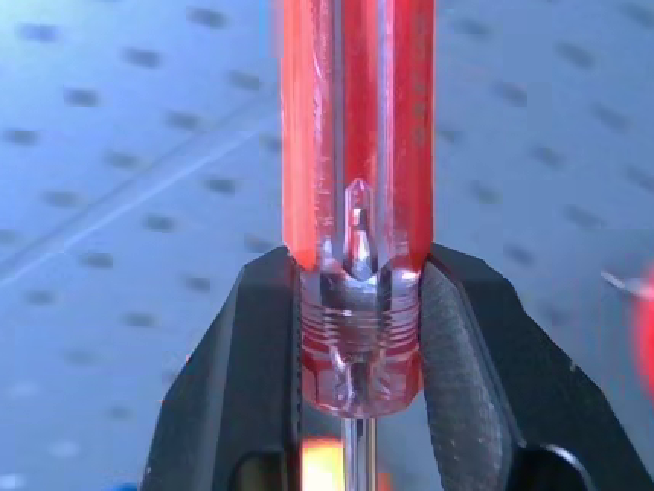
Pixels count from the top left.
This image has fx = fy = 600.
> Does the point at 31,63 lie beyond 10 cm of the camera? Write 1 for yes and 0 for no.
1
> Estimate the distance from the camera to the spot located at 357,66.
8.6 cm
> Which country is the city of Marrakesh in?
Marrakesh is in Morocco.
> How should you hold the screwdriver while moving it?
Grip it firmly by the handle and keep the metal shaft pointed away from people.
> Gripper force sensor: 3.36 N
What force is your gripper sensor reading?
The gripper force sensor reads 3.36 N.
> How far is the point at 433,327 from me, looking through this camera?
8.9 cm
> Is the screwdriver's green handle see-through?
It's see-through, but red, not green.
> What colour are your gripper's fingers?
Black
